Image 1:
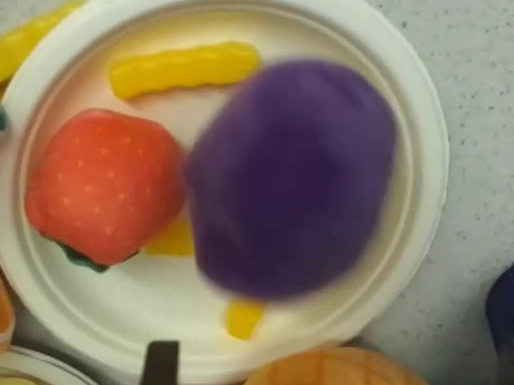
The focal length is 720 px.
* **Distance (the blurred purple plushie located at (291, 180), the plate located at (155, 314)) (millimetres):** 97
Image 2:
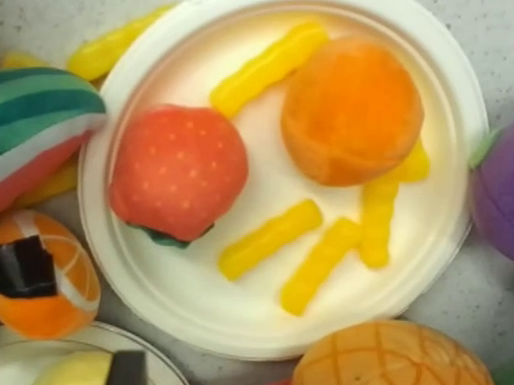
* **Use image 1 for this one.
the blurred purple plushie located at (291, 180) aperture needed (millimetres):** 77
